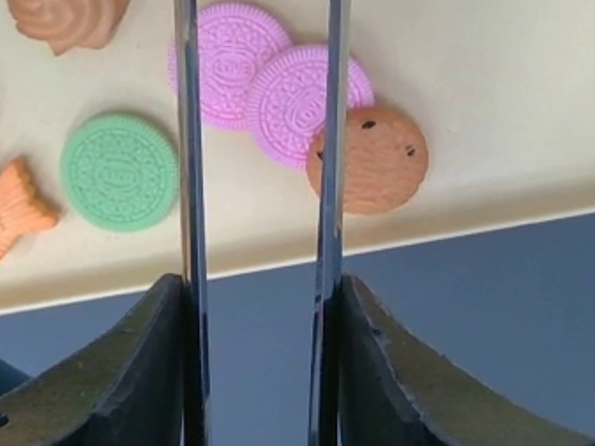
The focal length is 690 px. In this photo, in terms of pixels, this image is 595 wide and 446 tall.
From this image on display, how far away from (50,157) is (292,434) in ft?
0.501

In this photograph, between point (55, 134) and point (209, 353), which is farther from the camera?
point (209, 353)

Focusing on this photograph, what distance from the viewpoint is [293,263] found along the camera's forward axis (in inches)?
10.08

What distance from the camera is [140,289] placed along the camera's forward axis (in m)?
0.259

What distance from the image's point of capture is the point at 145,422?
8.3 cm

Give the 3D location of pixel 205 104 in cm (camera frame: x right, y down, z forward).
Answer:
(-3.2, -4.2, 24.0)

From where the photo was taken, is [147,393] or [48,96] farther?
[48,96]

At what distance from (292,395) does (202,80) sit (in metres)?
0.137

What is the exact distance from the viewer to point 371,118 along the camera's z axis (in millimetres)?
233

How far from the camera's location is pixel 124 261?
0.267 metres

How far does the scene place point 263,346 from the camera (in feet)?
0.931

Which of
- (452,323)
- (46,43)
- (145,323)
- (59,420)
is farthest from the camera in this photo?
(452,323)

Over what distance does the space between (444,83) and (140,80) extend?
0.107 meters

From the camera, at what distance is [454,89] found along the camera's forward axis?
24.3 centimetres

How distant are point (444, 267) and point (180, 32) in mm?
131

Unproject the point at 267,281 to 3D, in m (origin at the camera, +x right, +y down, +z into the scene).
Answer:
(-0.012, 0.023, 0.273)

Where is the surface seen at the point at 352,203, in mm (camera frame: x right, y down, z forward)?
(19, -7, 248)

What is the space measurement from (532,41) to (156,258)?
0.158 metres

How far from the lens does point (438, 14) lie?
0.234m

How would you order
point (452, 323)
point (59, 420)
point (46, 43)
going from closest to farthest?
1. point (59, 420)
2. point (46, 43)
3. point (452, 323)

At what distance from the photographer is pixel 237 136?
0.249 metres

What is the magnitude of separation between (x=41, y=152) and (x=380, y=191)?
0.410ft

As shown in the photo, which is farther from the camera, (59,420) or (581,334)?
(581,334)
